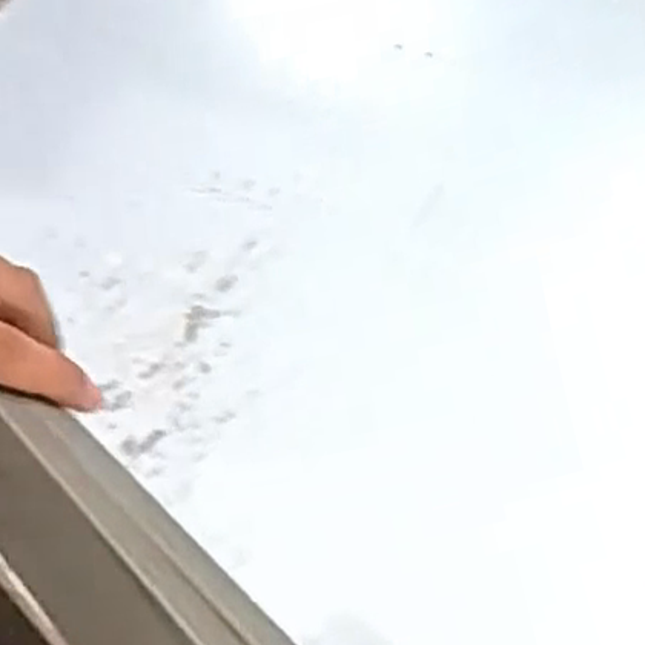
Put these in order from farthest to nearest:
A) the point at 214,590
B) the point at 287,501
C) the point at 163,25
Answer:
the point at 163,25, the point at 287,501, the point at 214,590

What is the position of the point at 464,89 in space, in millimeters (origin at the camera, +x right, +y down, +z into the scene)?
(109, -178, 776)

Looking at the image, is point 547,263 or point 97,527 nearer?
point 97,527

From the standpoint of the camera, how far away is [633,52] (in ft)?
2.61

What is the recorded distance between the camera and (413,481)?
2.345 feet

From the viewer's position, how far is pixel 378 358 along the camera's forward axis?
2.355 ft

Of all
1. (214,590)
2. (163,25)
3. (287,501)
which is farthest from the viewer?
(163,25)

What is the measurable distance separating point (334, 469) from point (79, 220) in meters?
0.25

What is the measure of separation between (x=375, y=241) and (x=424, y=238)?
0.118 feet

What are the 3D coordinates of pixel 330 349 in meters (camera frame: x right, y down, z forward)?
(0.005, 0.018, 0.711)

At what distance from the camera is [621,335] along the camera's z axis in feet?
2.50

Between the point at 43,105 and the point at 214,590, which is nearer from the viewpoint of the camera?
the point at 214,590

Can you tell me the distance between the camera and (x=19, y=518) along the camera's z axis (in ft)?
1.27

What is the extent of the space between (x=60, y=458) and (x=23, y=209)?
397 millimetres

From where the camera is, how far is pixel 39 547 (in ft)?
1.25

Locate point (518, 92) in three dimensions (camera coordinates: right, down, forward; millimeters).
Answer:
(153, -179, 798)

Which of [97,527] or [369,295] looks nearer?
[97,527]

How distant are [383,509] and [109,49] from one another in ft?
1.30

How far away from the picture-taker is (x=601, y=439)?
751 mm

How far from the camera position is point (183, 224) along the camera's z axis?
73.1 cm

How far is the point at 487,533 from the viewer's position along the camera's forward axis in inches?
28.27

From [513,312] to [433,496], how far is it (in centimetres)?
14.1

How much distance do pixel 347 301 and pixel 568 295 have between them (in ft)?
0.53
